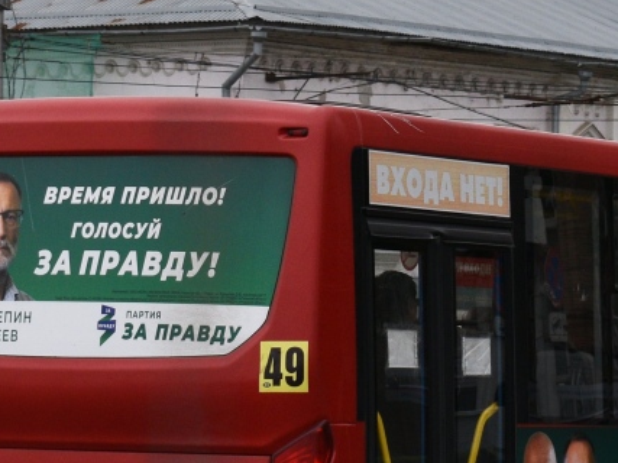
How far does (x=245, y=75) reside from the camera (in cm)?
4673

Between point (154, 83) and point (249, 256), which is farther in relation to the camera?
point (154, 83)

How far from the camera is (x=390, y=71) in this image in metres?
49.5

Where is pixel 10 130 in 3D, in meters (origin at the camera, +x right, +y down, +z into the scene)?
(-1.09, -0.37, 9.61)

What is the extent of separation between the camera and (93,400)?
362 inches

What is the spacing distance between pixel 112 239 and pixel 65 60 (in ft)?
129

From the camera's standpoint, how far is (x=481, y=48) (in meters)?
50.6

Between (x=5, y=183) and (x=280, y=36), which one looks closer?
(x=5, y=183)

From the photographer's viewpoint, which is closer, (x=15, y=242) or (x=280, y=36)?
(x=15, y=242)

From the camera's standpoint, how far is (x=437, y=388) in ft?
30.9

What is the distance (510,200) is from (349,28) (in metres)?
38.4

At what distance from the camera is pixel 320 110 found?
9.28 metres

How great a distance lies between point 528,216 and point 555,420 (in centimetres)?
79

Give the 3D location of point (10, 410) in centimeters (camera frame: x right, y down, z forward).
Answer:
(-106, 64, 936)

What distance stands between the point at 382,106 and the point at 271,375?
41788mm

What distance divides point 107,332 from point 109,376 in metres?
0.17

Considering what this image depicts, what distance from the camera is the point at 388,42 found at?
1938 inches

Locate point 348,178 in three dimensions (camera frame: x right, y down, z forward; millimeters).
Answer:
(137, -185, 9184)

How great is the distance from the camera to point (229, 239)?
9.15m

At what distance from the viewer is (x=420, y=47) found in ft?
164

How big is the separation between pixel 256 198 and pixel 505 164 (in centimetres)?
125
